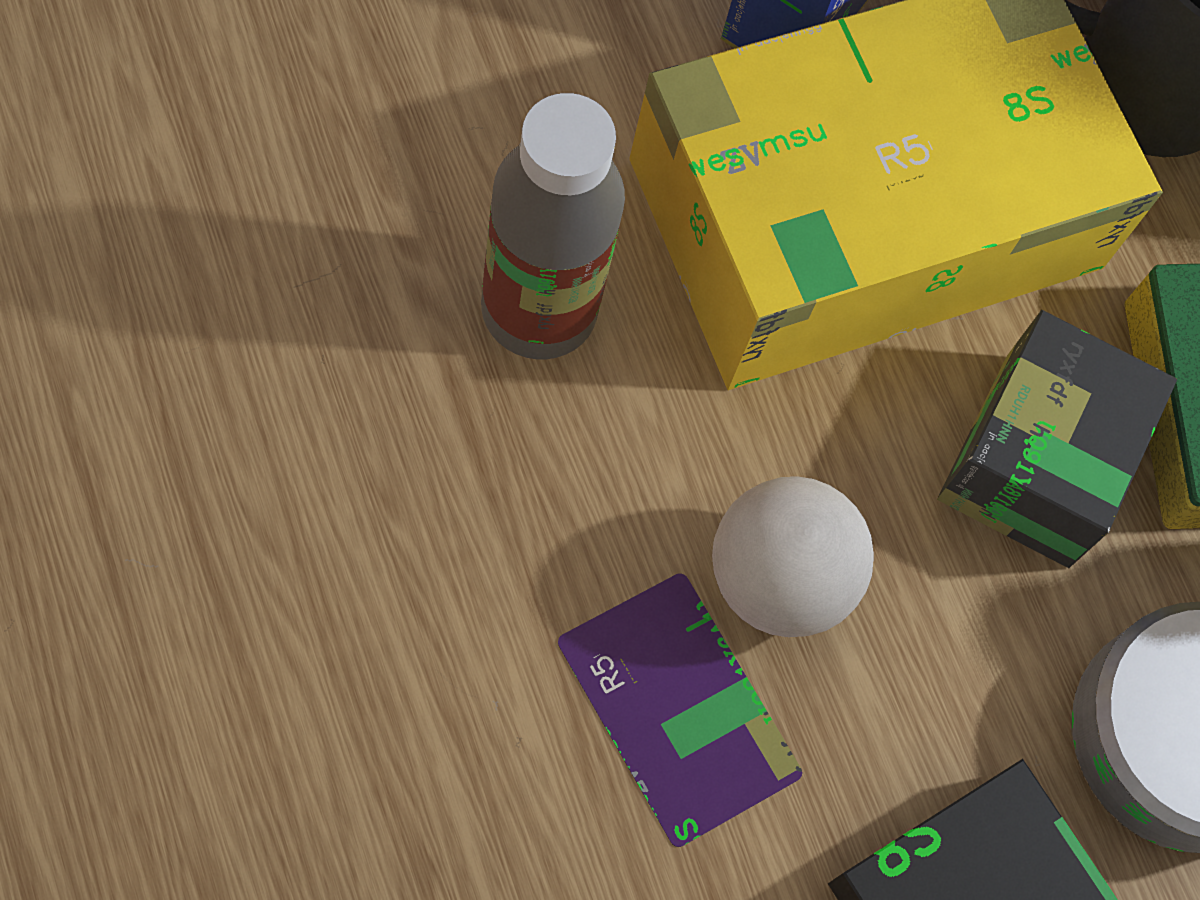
Prompt: Estimate the camera's range to the card at (x=679, y=709). Report lengths in inches.
Response: 28.0 in

Prompt: Quick check: how far is the card at (x=679, y=709) from the box at (x=1058, y=440)? Report lengths in inches.
Response: 6.5 in

Prompt: Depth of the ball at (x=793, y=556) from the viewer? Report lengths in inches.
Response: 26.7 in

Prompt: Tell me the distance from the viewpoint to the box at (x=1058, y=440). Report lengths in inches.
Response: 28.1 in

Prompt: If I'm looking through this camera, how far away is the point at (x=783, y=228)? Report lengths in inches.
Response: 27.8 in

